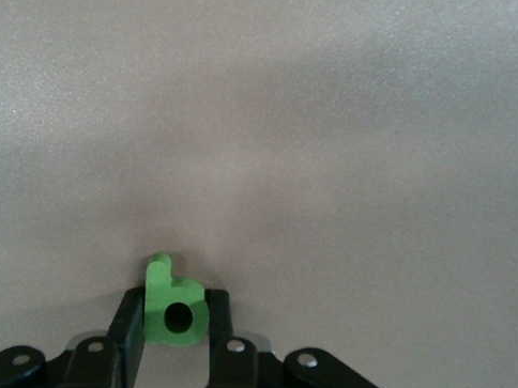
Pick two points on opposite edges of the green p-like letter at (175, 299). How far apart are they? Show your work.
Actual size ≈ 2.1 cm
Opposite edges: (145, 299), (204, 299)
Size in pixels = 204 - 145 = 59 px
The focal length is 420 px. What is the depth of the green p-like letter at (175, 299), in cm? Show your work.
Depth = focal length × actual size / size in pixels = 420 × 2.1 / 59 = 14.9 cm
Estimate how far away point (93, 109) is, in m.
0.146
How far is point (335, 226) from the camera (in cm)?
15.0
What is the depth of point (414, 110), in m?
0.143
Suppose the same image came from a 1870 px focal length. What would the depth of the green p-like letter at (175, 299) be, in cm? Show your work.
Depth = focal length × actual size / size in pixels = 1870 × 2.1 / 59 = 66.6 cm
